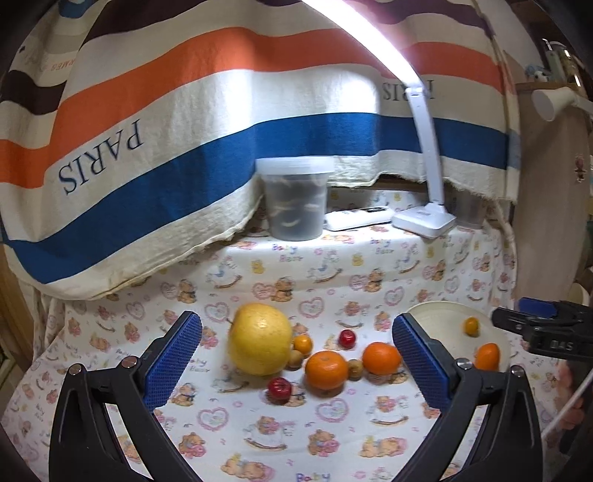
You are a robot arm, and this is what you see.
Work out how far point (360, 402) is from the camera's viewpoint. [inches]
About 8.2 in from the camera.
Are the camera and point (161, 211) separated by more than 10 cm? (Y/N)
Y
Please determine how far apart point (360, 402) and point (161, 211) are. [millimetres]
Just about 308 mm.
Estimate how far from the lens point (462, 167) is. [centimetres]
Point (462, 167) sits about 27.7 cm away.
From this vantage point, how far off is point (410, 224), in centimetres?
It's 31.7 cm away.
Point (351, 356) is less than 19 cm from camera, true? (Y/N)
N
